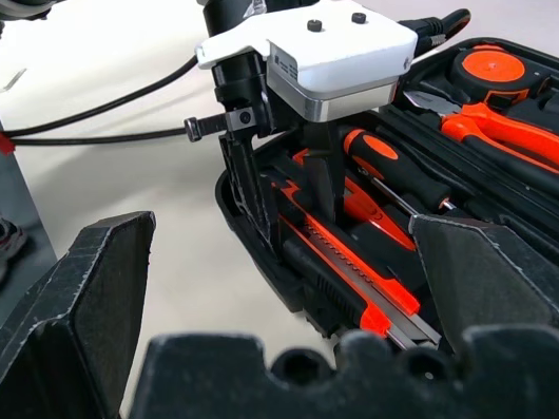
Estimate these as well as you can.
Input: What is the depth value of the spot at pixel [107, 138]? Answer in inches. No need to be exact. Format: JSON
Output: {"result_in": 14}
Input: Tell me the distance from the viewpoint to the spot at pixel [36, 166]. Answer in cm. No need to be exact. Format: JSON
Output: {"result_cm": 33}
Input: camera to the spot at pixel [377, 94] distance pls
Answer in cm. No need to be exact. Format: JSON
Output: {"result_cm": 15}
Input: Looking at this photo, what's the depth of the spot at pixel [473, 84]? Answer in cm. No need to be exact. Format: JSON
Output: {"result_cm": 30}
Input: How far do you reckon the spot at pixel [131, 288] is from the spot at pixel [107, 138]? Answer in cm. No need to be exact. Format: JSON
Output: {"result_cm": 30}
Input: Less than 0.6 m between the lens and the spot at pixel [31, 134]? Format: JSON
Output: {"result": true}
